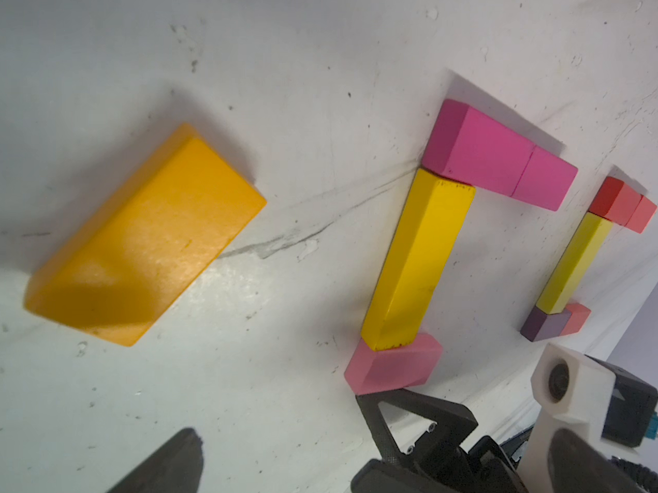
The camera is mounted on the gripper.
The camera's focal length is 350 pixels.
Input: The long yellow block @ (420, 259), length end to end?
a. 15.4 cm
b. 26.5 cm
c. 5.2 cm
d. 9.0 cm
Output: d. 9.0 cm
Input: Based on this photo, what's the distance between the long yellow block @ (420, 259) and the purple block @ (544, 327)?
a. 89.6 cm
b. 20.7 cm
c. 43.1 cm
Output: b. 20.7 cm
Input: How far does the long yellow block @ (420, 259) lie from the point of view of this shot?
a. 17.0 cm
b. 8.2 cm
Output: a. 17.0 cm
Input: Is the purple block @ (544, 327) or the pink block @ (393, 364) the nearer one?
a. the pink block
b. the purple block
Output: a. the pink block
